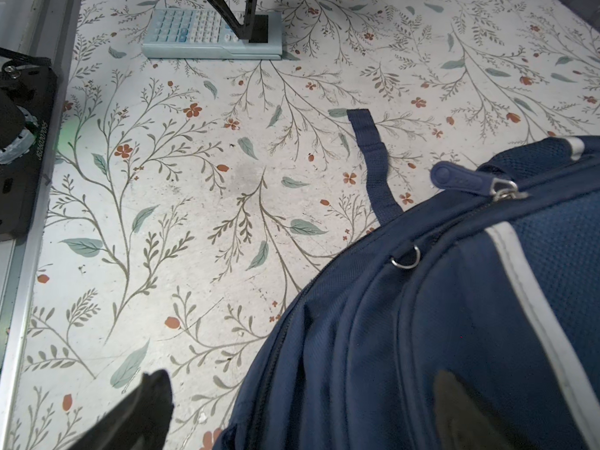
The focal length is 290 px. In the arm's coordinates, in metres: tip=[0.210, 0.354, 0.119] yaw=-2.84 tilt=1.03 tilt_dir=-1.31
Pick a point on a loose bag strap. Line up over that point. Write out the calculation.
Loose bag strap: at (372, 160)
Spot straight below the gripper: (298, 392)
Error right in the picture ≈ 0.071 m
Error up in the picture ≈ 0.177 m
Picture right, in the arm's axes = (cos(yaw), sin(yaw)) = (cos(-2.84), sin(-2.84)) = (-0.955, -0.297)
Picture up, in the arm's axes = (-sin(yaw), cos(yaw)) = (0.297, -0.955)
Move = error right × picture right + error up × picture up = 0.071 × (-0.955, -0.297) + 0.177 × (0.297, -0.955) = (-0.015, -0.190) m
New position = tip + move = (0.210, 0.354) + (-0.015, -0.190) = (0.195, 0.164) m
Length of the move = √((-0.015)² + (-0.190)²) = 0.191 m
Lined up to begin with (within 0.02 m)? 0.191 ≥ 0.02, so no
